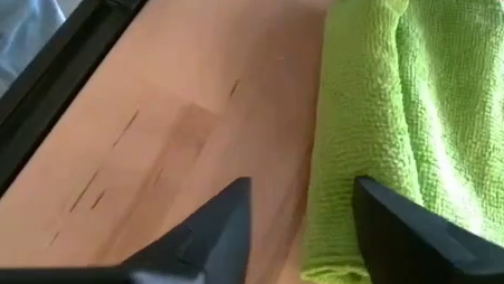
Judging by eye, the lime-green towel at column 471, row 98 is 14.8 cm from the camera.
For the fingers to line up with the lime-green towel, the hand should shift 7.2 cm to the right.
